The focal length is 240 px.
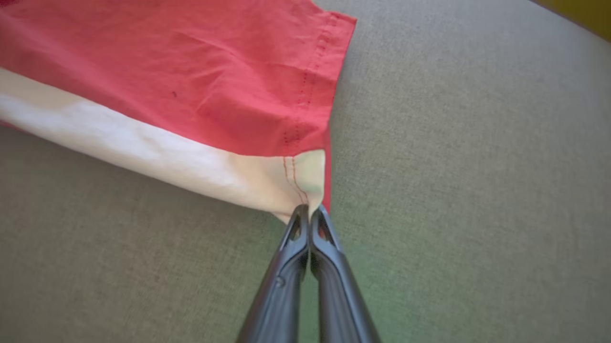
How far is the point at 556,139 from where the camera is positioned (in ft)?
0.611

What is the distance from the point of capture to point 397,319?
0.445 ft

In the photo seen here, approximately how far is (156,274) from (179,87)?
4.49 inches

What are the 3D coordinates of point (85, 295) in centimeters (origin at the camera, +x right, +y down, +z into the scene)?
(-12.9, 6.1, 13.2)

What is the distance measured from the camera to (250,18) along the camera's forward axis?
16.0 cm

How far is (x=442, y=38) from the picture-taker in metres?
0.209

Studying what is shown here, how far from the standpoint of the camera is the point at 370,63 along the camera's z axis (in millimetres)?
187

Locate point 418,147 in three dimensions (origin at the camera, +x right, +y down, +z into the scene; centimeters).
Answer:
(8.0, -3.0, 16.7)

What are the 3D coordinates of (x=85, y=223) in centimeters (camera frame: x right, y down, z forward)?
(-13.3, 2.0, 13.8)

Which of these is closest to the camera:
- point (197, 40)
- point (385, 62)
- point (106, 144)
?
point (106, 144)

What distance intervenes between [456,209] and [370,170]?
0.207 ft

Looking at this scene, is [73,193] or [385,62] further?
[385,62]

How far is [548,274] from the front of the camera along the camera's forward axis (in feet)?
0.486

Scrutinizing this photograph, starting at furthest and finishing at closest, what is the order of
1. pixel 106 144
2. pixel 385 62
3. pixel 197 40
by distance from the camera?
pixel 385 62 > pixel 197 40 > pixel 106 144

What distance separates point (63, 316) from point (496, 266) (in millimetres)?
267

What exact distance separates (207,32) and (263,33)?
0.127ft

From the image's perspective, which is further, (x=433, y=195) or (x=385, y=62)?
(x=385, y=62)

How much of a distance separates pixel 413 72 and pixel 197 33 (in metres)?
0.165

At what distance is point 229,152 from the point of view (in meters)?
0.133

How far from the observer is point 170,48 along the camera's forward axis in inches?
6.06

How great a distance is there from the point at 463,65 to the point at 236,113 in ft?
0.658

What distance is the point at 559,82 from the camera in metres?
0.214

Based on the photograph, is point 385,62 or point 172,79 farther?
point 385,62
